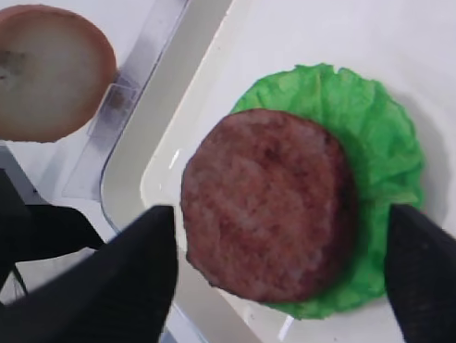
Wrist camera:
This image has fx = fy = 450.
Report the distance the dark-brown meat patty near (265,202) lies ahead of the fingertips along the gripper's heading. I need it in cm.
5.6 cm
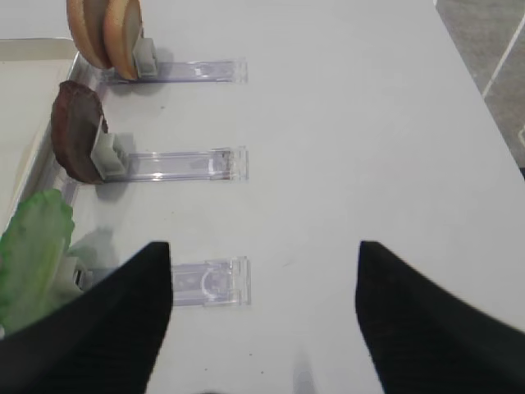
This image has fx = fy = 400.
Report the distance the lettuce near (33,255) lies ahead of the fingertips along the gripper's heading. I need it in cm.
12.1 cm
